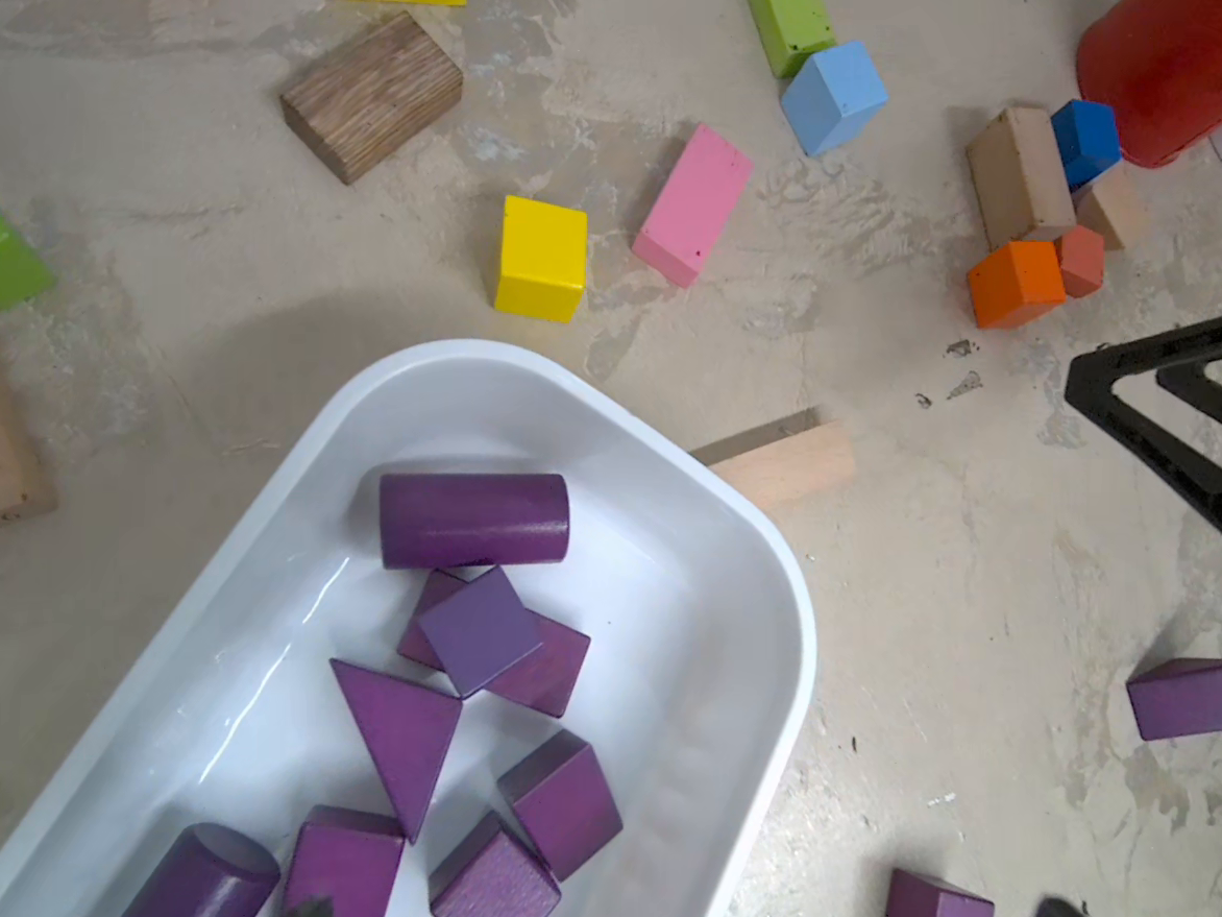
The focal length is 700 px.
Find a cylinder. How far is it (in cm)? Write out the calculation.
Pixel: (451, 517)
Endpoints: (380, 521), (569, 521)
Span in pixels = 569 − 380 = 189 px
Physical span ≈ 5.8 cm
Depth = focal length × physical span ÷ span in pixels = 700 × 5.8 ÷ 189 = 21.5 cm
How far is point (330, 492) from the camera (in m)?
0.205
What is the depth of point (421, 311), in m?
0.258
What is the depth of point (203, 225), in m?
0.237
